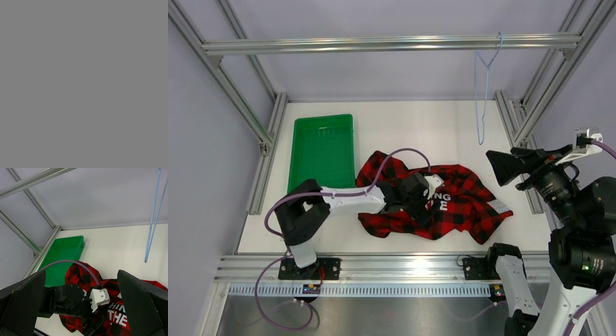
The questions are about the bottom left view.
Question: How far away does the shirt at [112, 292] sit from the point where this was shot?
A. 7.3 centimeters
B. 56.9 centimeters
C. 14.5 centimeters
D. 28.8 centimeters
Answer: B.

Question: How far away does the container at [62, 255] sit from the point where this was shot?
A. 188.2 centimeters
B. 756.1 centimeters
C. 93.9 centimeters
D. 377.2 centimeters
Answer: C.

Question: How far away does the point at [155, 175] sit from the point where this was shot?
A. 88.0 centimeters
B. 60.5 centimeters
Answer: B.

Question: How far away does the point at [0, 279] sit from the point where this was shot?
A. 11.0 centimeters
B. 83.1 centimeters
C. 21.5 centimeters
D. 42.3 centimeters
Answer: B.

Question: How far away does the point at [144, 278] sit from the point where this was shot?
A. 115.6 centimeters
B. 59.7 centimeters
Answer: B.

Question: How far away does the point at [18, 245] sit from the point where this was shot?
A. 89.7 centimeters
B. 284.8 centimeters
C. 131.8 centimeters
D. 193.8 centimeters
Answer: A.

